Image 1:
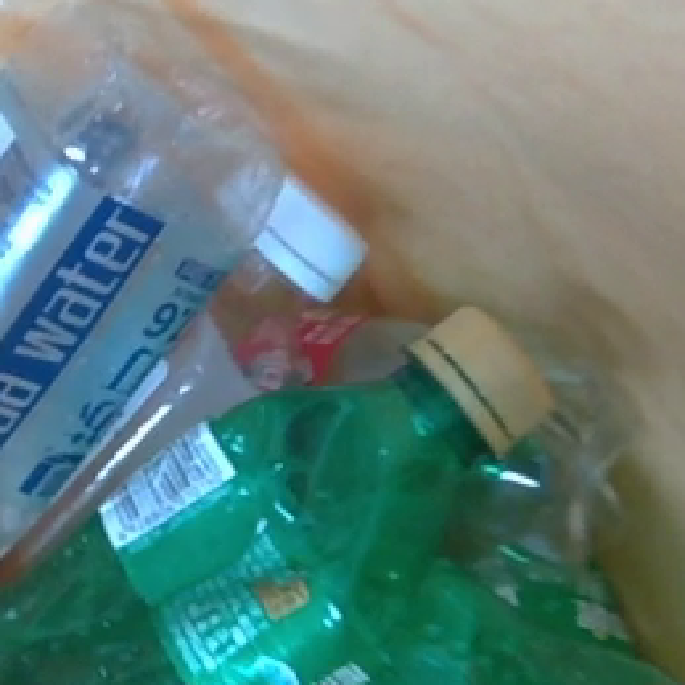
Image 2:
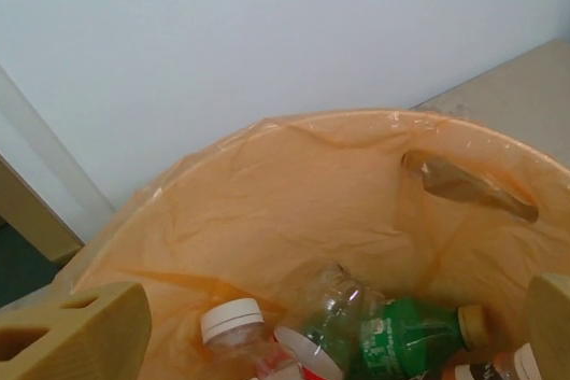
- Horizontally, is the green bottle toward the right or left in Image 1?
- Left
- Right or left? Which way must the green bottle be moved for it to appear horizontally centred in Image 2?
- Left
